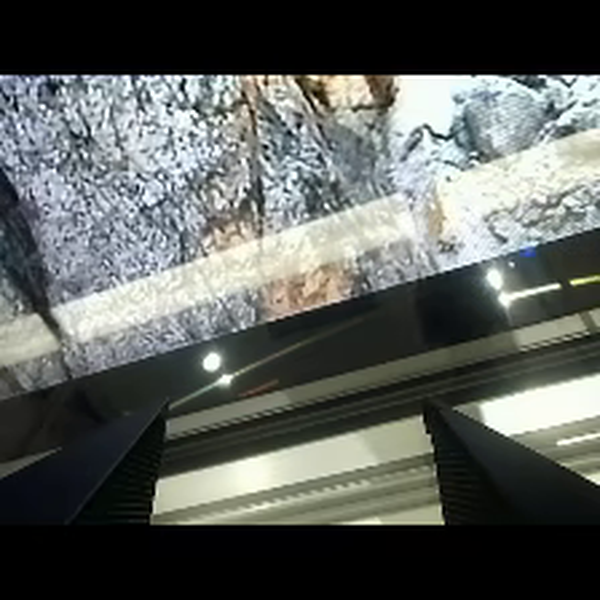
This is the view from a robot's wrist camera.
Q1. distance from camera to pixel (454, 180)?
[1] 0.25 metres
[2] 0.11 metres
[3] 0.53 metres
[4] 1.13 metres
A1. [1] 0.25 metres

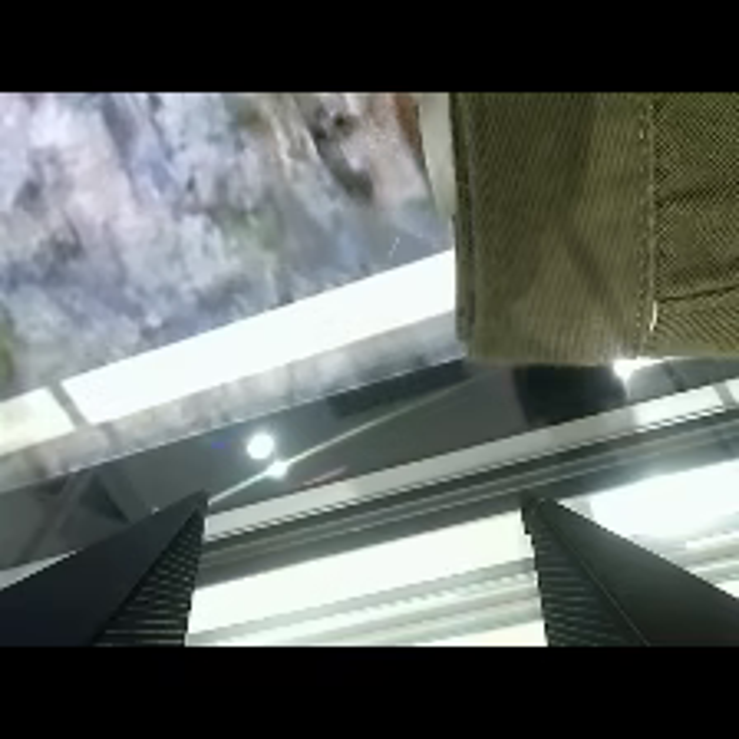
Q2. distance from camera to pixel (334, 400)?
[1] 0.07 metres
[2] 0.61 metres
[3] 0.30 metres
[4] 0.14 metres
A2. [3] 0.30 metres

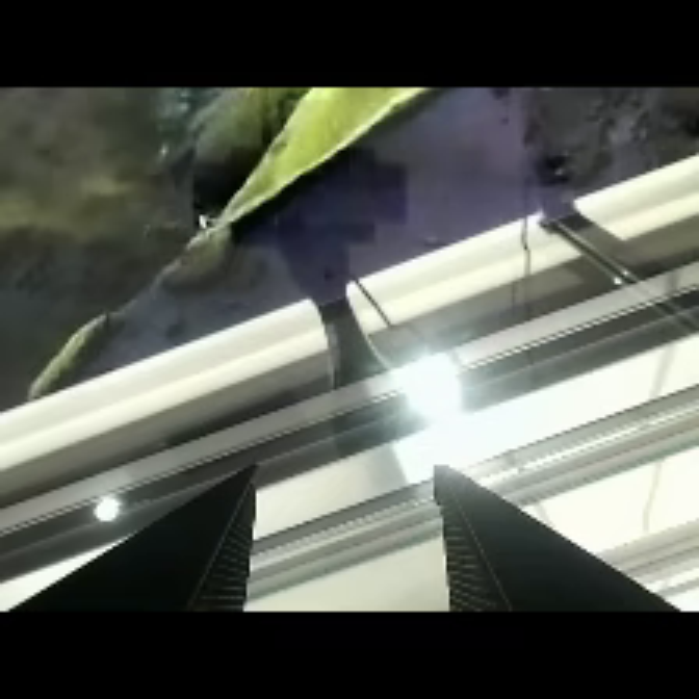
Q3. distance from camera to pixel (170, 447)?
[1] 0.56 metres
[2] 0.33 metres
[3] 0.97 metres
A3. [2] 0.33 metres

